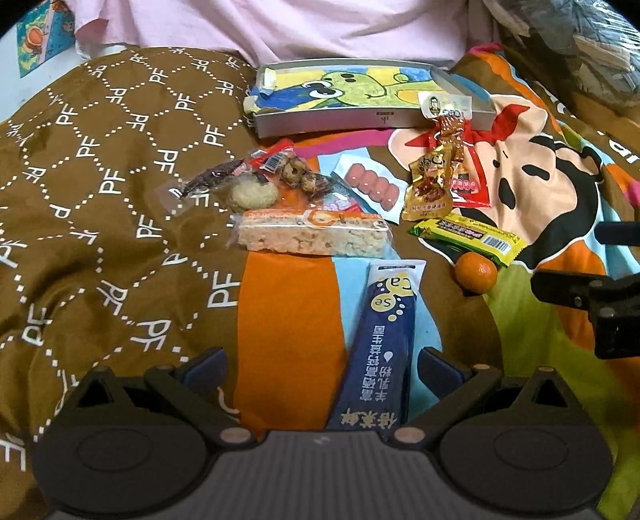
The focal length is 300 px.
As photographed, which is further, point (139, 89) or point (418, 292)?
point (139, 89)

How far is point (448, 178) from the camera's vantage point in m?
0.299

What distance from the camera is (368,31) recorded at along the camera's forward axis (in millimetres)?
443

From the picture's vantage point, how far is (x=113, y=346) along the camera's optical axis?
0.149 metres

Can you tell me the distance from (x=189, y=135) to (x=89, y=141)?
13.2 centimetres

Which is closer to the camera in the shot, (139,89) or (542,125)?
(139,89)

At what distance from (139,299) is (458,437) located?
227 millimetres

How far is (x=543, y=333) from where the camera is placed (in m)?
0.182

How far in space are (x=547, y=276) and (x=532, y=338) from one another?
80 mm

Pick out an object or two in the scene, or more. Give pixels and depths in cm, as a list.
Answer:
- tangerine (476, 274): 21.0 cm
- rice bar (314, 235): 24.1 cm
- tray (372, 115): 33.4 cm
- sausage packet (369, 185): 30.4 cm
- bed (100, 200): 23.1 cm
- wafer bar (468, 235): 25.2 cm

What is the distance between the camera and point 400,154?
0.340 metres

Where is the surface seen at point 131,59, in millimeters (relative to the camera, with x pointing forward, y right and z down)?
(285, -292, -332)

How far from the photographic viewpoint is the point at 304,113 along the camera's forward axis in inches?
12.73

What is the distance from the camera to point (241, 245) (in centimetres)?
24.7

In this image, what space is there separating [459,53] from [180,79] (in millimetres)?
582

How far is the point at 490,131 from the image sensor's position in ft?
1.183

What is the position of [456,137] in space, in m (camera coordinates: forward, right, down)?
(0.323, 0.171, -0.180)

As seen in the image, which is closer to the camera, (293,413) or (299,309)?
(293,413)
